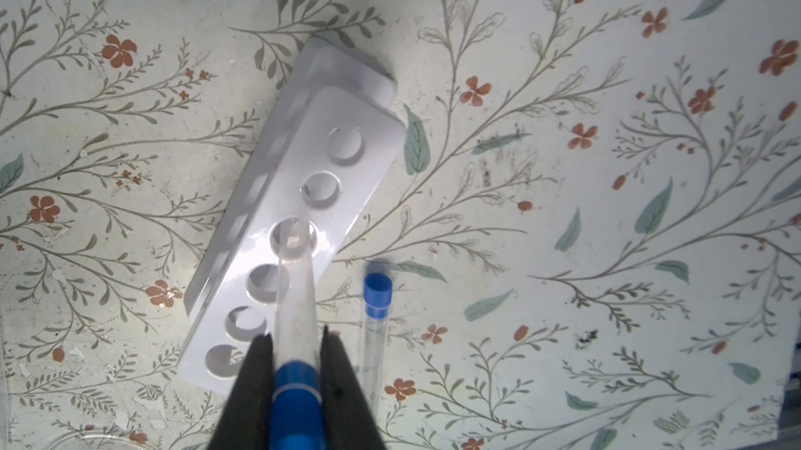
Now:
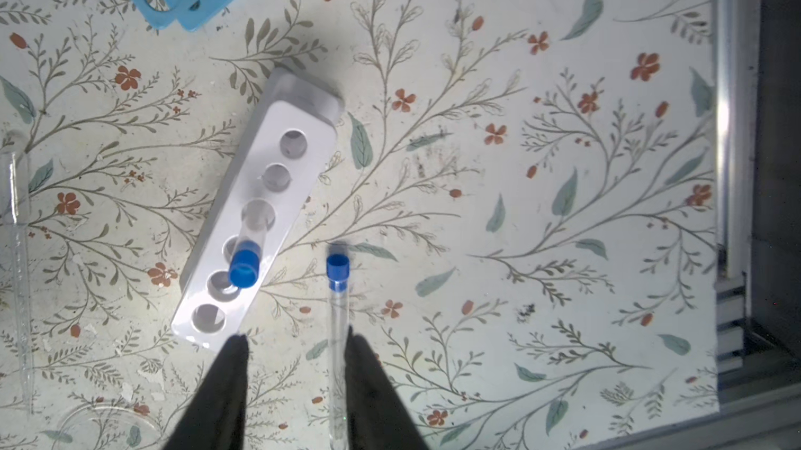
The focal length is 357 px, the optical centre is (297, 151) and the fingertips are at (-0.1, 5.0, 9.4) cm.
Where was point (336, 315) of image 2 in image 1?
[370, 340]
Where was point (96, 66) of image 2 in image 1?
[77, 34]
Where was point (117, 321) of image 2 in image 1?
[108, 345]
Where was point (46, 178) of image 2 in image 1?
[14, 178]
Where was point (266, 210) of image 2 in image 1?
[305, 231]
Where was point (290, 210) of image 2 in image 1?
[337, 232]
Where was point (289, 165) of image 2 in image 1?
[339, 175]
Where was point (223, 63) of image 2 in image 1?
[247, 36]
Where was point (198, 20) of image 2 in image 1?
out of view
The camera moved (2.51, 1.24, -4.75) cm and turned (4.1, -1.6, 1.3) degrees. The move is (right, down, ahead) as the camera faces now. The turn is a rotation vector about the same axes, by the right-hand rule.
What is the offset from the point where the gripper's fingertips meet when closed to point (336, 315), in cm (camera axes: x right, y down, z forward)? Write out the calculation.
In image 1: (370, 340)
Lens distortion: small
With the camera's turn undone = (370, 340) rotated by (-4.1, 1.6, -1.3) degrees = (389, 373)
Parallax in y = 373 − 315 = 58 px
Pixels from centre = 373 − 151 = 222 px
Depth = (focal length × move down − pixels from centre × move ahead) ÷ parallax = (357 × 1.24 − 222 × (-4.75)) ÷ 58 = (442.68 − (-1054.5)) ÷ 58 = 1497.18 ÷ 58 = 25.8 cm
Right of the camera ≈ 2.8 cm
Down from the camera ≈ 11.1 cm
Offset = (right, down, depth) − fingertips = (2.8, 11.1, 25.8) − (-0.1, 5.0, 9.4) = (2.9, 6.1, 16.4) cm
Between the fingers? no
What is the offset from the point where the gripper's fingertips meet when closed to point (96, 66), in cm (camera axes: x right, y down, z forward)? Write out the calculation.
In image 1: (77, 34)
Lens distortion: small
With the camera's turn undone = (77, 34) rotated by (-4.1, 1.6, -1.3) degrees = (92, 68)
Parallax in x = 92 − 96 = -4 px, too small to triangulate
Depth ≈ 21.1 cm
Right of the camera ≈ -11.9 cm
Down from the camera ≈ -4.7 cm
Offset = (right, down, depth) − fingertips = (-11.9, -4.7, 21.1) − (-0.1, 5.0, 9.4) = (-11.8, -9.7, 11.7) cm
Between the fingers? no
